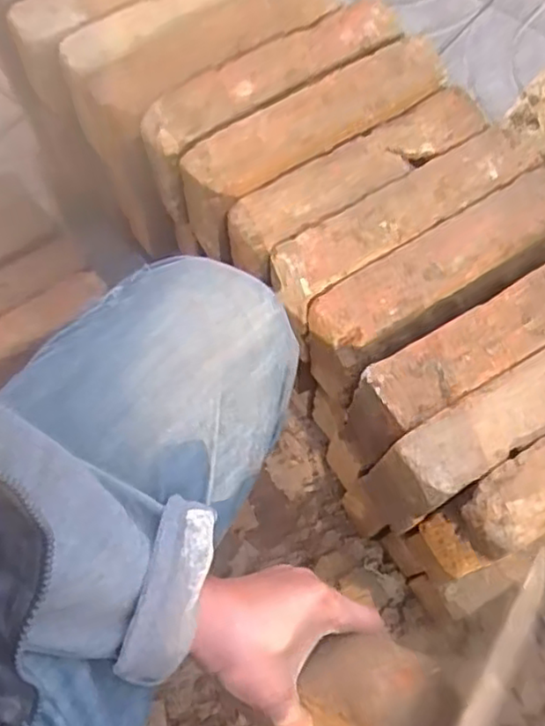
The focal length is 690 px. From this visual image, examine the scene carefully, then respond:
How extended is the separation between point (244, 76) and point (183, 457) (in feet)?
1.157

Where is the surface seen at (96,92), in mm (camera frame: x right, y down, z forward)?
(-149, -225, 609)

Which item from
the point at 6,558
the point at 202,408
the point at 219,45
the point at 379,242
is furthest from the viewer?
the point at 219,45

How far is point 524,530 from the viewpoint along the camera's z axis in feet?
1.442

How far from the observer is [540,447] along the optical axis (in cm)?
46.8

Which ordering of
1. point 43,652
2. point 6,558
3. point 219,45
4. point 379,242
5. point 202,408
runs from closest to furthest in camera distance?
point 6,558 → point 43,652 → point 202,408 → point 379,242 → point 219,45

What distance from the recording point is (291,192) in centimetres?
57.0

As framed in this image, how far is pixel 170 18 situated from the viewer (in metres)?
0.649

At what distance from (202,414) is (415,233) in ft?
0.784

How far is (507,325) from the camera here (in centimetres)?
50.7

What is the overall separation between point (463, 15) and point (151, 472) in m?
1.071

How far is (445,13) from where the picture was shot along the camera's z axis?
1190 millimetres

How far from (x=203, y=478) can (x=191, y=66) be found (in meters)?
0.372

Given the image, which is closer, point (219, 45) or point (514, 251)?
point (514, 251)

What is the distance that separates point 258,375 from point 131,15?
1.297 ft

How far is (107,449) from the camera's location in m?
0.404

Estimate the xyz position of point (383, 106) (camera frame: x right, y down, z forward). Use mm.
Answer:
(91, -209, 598)

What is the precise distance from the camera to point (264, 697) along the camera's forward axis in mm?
379

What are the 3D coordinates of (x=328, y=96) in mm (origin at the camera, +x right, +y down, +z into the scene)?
(46, -216, 594)

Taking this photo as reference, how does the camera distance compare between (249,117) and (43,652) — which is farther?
(249,117)

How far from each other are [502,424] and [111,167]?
467 millimetres

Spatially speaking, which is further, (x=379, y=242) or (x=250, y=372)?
(x=379, y=242)

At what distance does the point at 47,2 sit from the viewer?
2.168ft
